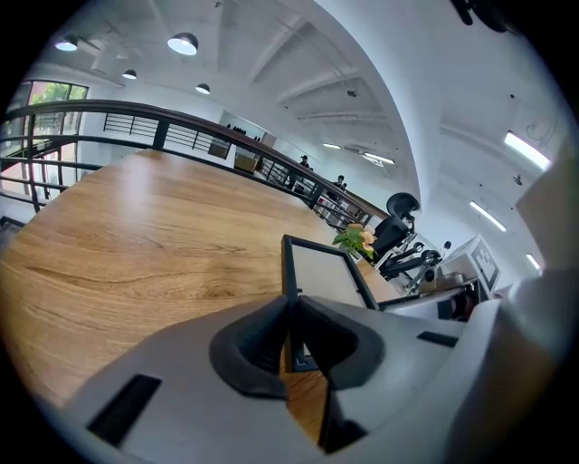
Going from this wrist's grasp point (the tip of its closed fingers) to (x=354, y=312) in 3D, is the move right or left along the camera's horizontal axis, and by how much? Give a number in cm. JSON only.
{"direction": "right", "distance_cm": 3.2}

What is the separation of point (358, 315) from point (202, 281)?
0.598ft

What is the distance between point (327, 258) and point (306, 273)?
0.121ft

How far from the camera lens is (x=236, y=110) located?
3860mm

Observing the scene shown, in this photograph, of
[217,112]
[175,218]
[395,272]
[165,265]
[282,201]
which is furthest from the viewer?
[217,112]

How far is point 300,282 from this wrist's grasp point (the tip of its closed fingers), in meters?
0.023

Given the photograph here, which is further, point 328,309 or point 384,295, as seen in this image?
point 384,295

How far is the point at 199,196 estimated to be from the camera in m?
0.331

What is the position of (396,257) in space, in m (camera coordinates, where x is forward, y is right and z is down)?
(1.949, 1.815, 0.459)

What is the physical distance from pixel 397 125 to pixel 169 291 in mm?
4653

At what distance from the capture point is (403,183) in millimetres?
3876

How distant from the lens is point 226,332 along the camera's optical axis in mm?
57

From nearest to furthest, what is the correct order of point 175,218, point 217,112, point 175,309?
1. point 175,309
2. point 175,218
3. point 217,112

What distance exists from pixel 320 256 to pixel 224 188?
18.19 inches

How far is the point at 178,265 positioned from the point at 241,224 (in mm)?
184

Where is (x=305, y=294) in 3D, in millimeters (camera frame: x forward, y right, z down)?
(125, 15, 62)

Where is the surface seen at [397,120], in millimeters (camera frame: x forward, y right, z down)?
(2333, 2726, -2781)

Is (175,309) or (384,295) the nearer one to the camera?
(175,309)

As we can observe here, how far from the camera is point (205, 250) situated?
0.668ft

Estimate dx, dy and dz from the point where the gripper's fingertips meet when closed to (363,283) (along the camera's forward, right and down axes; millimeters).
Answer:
(34, 78, 8)

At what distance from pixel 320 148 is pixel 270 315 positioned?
6.543 metres

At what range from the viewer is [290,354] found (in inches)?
3.43

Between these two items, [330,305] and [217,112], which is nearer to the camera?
[330,305]

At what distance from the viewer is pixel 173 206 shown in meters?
0.242

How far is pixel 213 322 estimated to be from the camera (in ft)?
0.208

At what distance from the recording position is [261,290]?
0.197 m

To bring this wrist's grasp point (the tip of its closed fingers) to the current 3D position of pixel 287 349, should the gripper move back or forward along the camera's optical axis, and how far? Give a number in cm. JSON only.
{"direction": "back", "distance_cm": 1.8}
